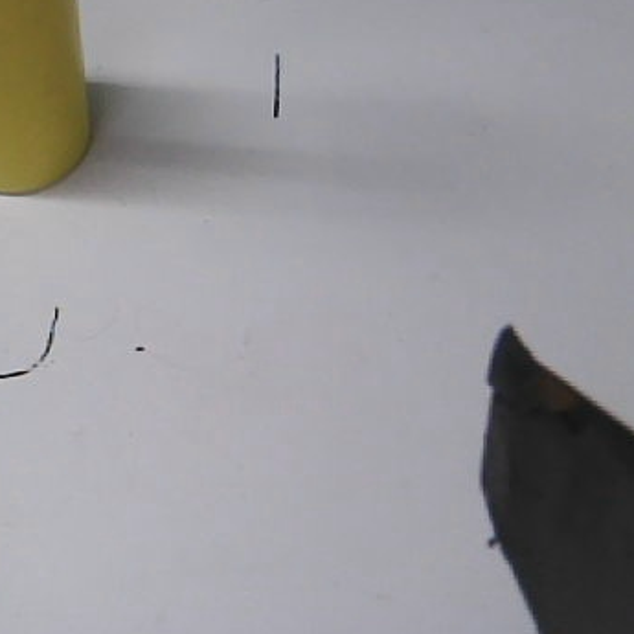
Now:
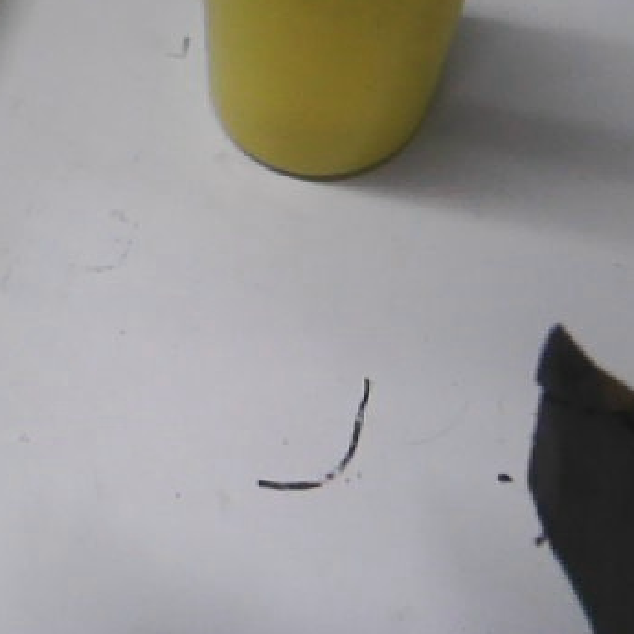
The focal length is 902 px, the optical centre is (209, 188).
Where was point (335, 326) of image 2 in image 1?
[35, 280]
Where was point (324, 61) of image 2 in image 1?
out of view
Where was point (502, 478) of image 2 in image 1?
[139, 349]
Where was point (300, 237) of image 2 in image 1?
[10, 231]
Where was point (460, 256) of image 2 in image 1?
[112, 228]
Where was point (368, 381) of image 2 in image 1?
[57, 309]
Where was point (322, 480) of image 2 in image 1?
[29, 369]
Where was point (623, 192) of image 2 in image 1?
[210, 178]
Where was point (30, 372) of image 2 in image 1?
out of view
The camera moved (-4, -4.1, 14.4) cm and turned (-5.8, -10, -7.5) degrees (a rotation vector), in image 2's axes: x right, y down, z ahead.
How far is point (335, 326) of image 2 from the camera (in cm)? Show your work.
Match in image 1: (35, 280)
Lens distortion: small
Without the rotation = (35, 280) rotated by (5.8, 10, 7.5) degrees = (190, 175)
Shift in y = 175 - 326 = -151 px
Pixels from centre = 175 - 188 = -13 px
Depth = (focal length * move down - pixels from centre * move ahead) / shift = (902 * (-4.1) - (-13) * 14.4) / (-151) = (-3698.2 - (-187.2)) / (-151) = -3511 / (-151) = 23.3 cm
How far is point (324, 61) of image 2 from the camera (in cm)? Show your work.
Match in image 1: out of view, so can't triangulate
Estimated depth ≈ 20.2 cm
